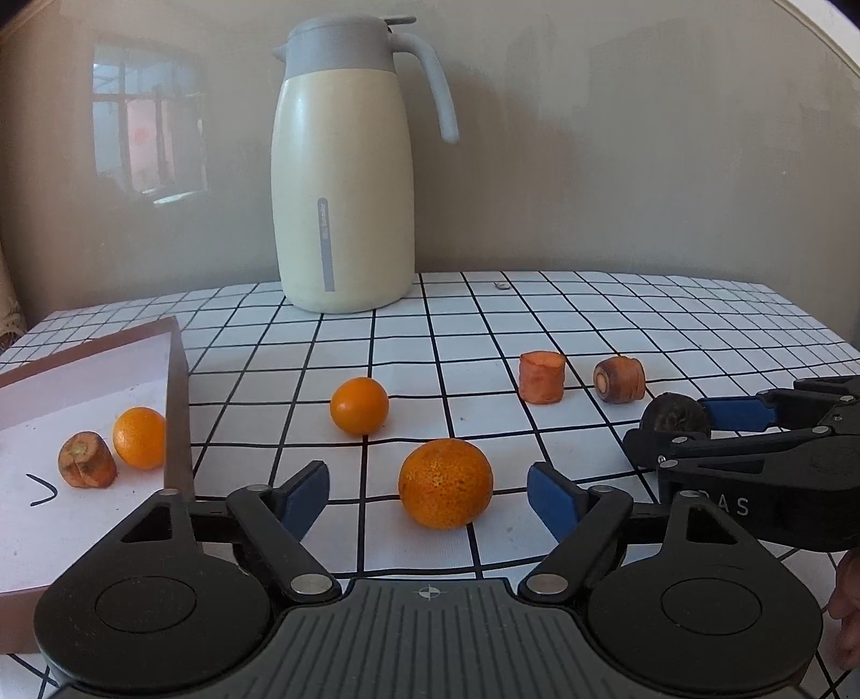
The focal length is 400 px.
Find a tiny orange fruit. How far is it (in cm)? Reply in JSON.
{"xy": [359, 404], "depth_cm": 20.7}
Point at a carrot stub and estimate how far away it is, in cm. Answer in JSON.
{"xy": [542, 370], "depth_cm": 23.5}
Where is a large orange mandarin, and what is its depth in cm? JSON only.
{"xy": [446, 479], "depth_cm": 15.3}
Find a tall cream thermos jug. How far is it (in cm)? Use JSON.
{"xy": [342, 151], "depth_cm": 28.1}
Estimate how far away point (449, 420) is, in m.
0.232
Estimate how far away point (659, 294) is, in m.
0.415
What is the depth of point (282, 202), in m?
0.309
